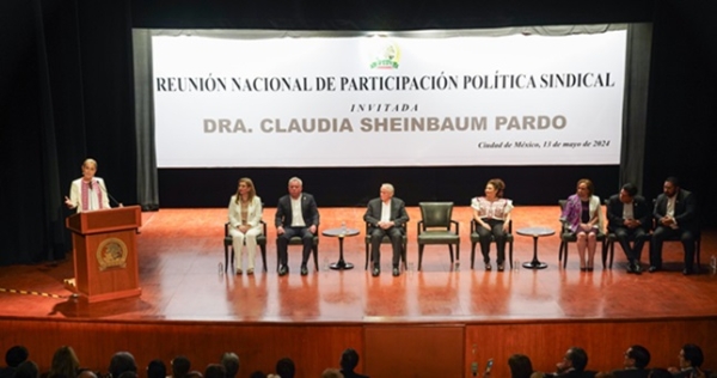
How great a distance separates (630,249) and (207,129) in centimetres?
578

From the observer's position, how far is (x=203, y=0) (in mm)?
10531

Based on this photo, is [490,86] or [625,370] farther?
[490,86]

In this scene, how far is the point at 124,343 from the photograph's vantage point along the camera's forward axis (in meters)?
7.15

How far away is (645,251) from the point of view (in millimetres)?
9547

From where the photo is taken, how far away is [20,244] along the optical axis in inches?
364

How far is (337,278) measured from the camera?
8586 millimetres

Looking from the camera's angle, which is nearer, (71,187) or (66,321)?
(66,321)

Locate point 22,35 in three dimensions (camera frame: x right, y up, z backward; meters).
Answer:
(-3.43, 1.57, -8.86)

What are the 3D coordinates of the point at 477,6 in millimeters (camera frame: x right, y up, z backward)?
(1447, 2217, -10562)

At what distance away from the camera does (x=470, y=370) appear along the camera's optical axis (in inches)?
276

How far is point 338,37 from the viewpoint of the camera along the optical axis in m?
11.3

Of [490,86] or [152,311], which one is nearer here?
[152,311]

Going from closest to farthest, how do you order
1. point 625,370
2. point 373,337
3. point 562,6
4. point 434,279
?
point 625,370, point 373,337, point 434,279, point 562,6

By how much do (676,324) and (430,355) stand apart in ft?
6.68

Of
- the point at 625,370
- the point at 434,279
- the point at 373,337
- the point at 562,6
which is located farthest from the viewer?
the point at 562,6

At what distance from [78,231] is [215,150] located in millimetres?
4218

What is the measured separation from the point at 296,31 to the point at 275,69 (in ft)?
1.90

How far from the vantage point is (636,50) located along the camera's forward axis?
37.2 feet

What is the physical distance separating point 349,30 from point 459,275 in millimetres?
3702

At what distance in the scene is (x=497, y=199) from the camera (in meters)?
8.87

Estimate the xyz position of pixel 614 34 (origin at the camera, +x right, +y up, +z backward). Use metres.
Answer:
(3.33, 2.01, -11.27)

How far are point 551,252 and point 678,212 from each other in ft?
4.79
